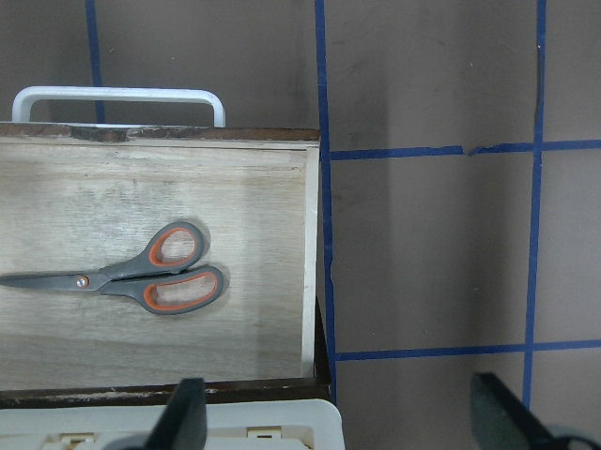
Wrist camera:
[request] Camera distance of point [315, 161] in centimetres? No need to be exact. Number only.
[reply] 33
[request] How far do you reckon point [349, 418] is from point [446, 332] in centimetres? No need to be exact. Number only.
[reply] 16
[request] Let me check the distance from point [315, 161] to point [184, 358]. In centimetres, please. No need to be exact. Number only.
[reply] 21
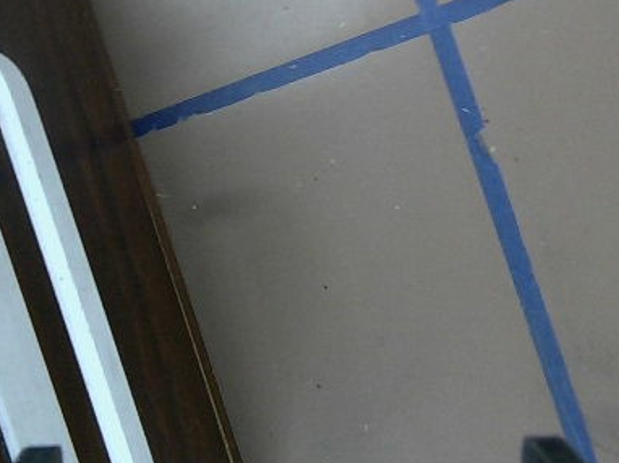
[request] Camera distance of point [420, 130] in centimetres? No need to be exact. Number only.
[reply] 35
[request] How far do you reckon point [496, 109] is from point [579, 254] in centimetres? No need to be exact. Number only.
[reply] 7
[request] Let me check the distance from point [444, 378] to point [373, 198]. In centimetres, please. No need to be exact. Number only.
[reply] 9
